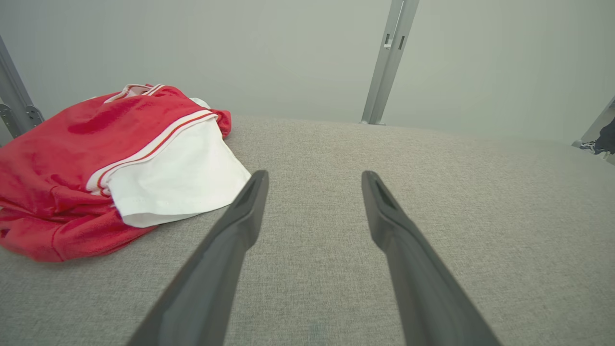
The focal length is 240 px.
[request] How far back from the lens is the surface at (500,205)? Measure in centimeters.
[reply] 28.1
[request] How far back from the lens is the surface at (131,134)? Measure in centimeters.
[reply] 25.0
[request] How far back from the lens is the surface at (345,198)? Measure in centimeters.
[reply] 26.1
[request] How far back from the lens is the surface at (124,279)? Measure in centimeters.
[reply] 16.9
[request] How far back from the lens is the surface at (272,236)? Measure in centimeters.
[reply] 21.2
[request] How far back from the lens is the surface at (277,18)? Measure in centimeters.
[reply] 57.8
